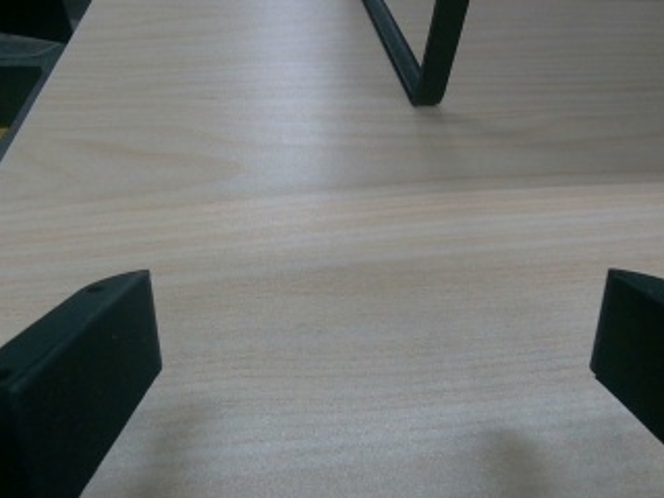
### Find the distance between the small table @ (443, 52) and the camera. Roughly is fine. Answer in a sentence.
That's 23 cm.

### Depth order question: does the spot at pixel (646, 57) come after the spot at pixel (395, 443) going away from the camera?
Yes

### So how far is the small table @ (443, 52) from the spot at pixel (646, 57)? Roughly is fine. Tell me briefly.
roughly 19 cm

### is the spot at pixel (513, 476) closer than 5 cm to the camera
No

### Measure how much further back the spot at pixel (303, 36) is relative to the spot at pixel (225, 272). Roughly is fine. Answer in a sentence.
My estimate is 13 cm.

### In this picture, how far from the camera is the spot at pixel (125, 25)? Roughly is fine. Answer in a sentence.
The camera is 29 cm from the spot at pixel (125, 25).

